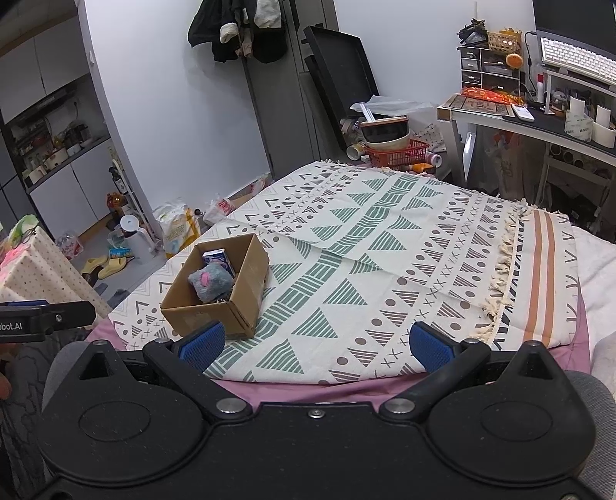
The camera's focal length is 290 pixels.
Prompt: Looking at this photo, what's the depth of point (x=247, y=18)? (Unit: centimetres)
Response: Roughly 104.2 cm.

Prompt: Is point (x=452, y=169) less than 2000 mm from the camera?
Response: Yes.

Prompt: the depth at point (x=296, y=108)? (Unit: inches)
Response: Roughly 61.2 in.

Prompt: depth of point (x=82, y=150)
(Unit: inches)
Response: Roughly 70.8 in.

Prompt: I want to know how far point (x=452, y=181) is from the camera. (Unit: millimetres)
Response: Roughly 936 mm.

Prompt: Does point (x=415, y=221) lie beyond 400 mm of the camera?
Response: Yes.

